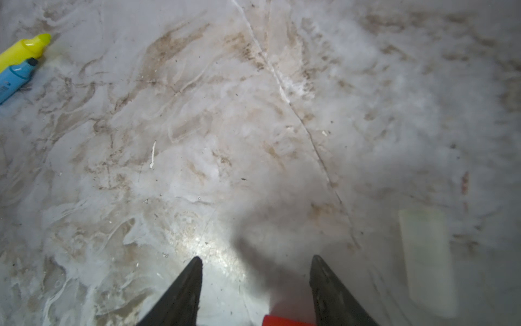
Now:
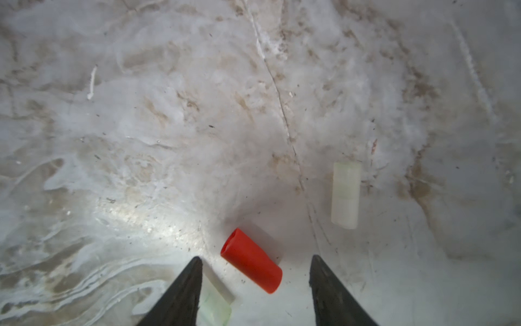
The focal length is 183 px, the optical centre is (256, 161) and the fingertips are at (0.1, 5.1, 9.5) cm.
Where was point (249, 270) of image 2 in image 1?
out of view
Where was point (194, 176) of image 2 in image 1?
[231, 231]
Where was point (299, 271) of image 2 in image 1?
out of view
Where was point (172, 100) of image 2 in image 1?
[208, 159]
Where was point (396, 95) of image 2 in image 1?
[489, 104]
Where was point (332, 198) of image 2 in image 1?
[405, 260]
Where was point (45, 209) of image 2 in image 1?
[123, 260]
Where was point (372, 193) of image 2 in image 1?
[481, 255]
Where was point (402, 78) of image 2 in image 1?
[494, 80]
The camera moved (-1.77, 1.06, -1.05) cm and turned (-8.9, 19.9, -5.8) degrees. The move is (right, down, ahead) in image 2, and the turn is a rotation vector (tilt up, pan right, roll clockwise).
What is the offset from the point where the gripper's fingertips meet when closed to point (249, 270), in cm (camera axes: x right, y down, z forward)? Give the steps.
Match in image 1: out of view, so can't triangulate
Estimated depth ≈ 10.9 cm
Right of the camera ≈ -0.4 cm
Down from the camera ≈ 6.0 cm
Offset = (right, down, depth) - fingertips = (-0.4, 6.0, 10.9) - (0.1, 5.1, 9.5) = (-0.5, 0.9, 1.4) cm
If I closed now, would that point be between the fingertips? maybe
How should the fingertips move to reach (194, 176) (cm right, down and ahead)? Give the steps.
Match in image 1: (231, 231)
Lens distortion: small
Without the rotation = (231, 231) rotated by (8.9, -19.9, 5.8) degrees = (157, 200)
Parallax in x = 157 - 194 = -37 px
Pixels from centre = 157 - 256 = -99 px
Depth = (focal length × move right - pixels from centre × move ahead) / parallax = (183 × (-1.77) - (-99) × (-1.05)) / (-37) = (-323.91 - 103.95) / (-37) = -427.86 / (-37) = 11.6 cm
Right of the camera = (x - centre x) × depth / focal length = (194 - 256) × 11.6 / 183 = -3.9 cm
Down from the camera = (y - centre y) × depth / focal length = (176 - 161) × 11.6 / 183 = 1.0 cm
Offset = (right, down, depth) - fingertips = (-3.9, 1.0, 11.6) - (0.1, 5.1, 9.5) = (-4.0, -4.1, 2.1) cm
If I closed now, would that point be between the fingertips? no
